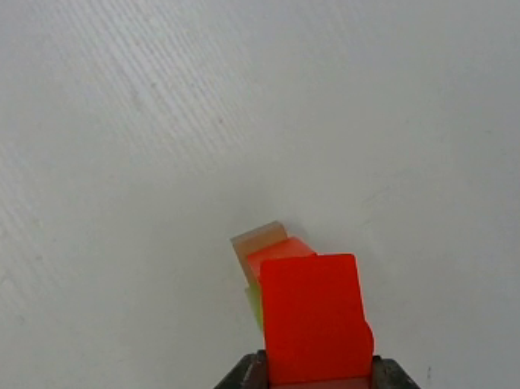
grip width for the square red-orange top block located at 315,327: 2.4 cm
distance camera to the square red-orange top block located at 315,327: 14.6 cm
